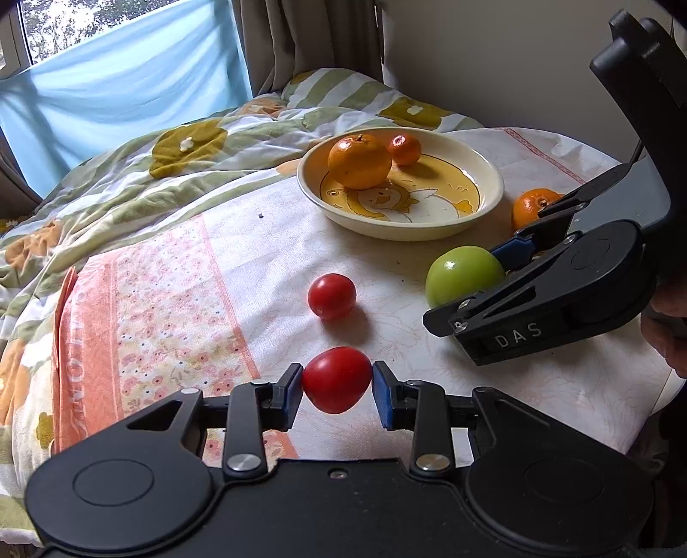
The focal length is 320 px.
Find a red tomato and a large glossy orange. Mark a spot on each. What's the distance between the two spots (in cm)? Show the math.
Red tomato: pixel (337, 376), depth ~ 13.6 cm
Large glossy orange: pixel (359, 161), depth ~ 27.8 cm
Offset in the image plane ~ 16.2 cm
Depth offset = 27.8 - 13.6 = 14.2 cm
Distance = sqrt(offset in the image plane**2 + depth offset**2) = sqrt(16.2**2 + 14.2**2) = 21.5 cm
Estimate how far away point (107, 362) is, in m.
0.212
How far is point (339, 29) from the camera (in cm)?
103.8
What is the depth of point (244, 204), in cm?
32.4
